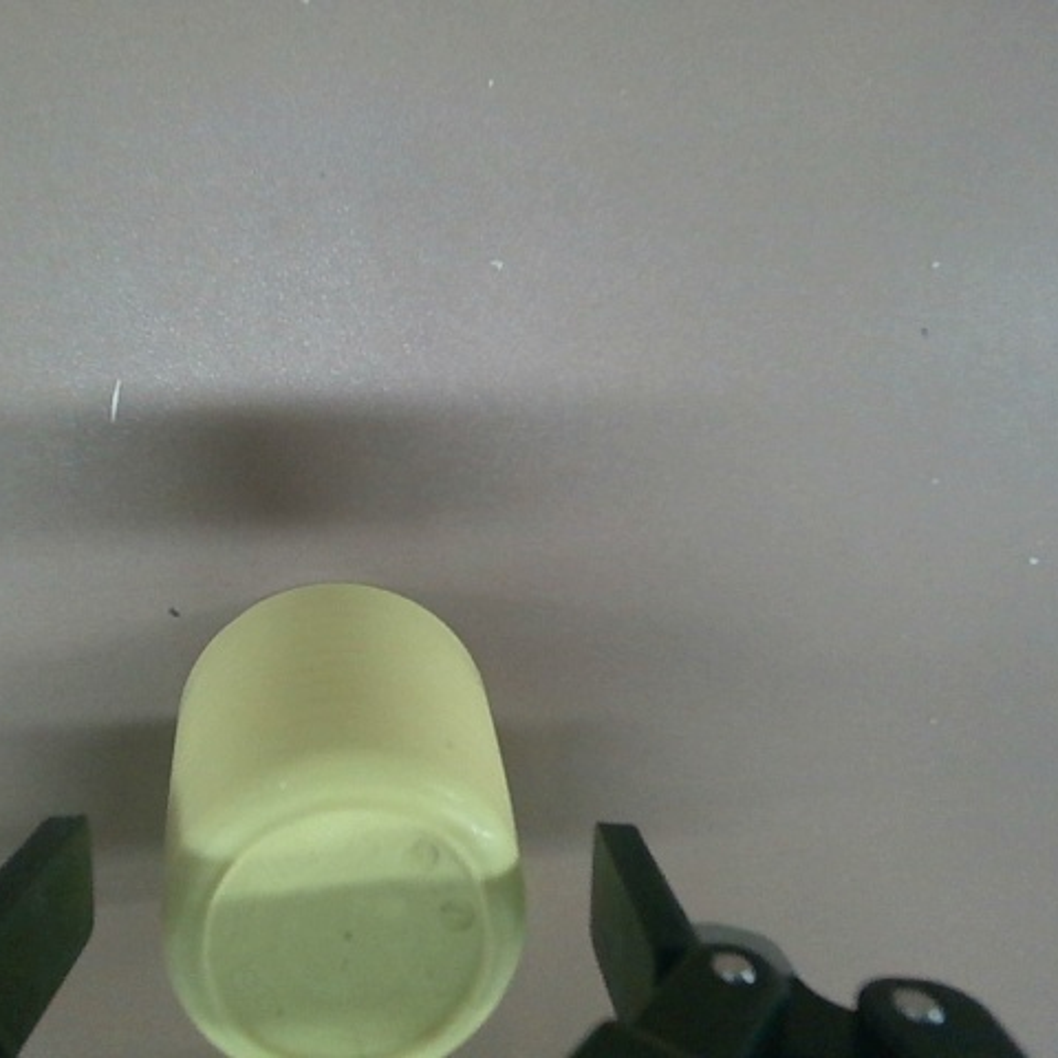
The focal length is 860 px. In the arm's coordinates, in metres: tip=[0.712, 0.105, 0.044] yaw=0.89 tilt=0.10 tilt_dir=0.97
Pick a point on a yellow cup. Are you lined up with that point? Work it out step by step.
Yellow cup: pixel (349, 851)
Where the gripper would land: (350, 842)
Gap right in the picture ≈ -0.001 m
Gap up in the picture ≈ 0.017 m
Picture right, in the arm's axes = (cos(yaw), sin(yaw)) = (cos(0.89), sin(0.89)) = (0.629, 0.777)
Picture up, in the arm's axes = (-sin(yaw), cos(yaw)) = (-0.777, 0.629)
Move = gap right × picture right + gap up × picture up = -0.001 × (0.629, 0.777) + 0.017 × (-0.777, 0.629) = (-0.014, 0.010) m
Target = tip + move = (0.712, 0.105) + (-0.014, 0.010) = (0.698, 0.115) m
Distance to move = √((-0.014)² + 0.010²) = 0.017 m
Lined up (within 0.02 m)? 0.017 < 0.02, so yes
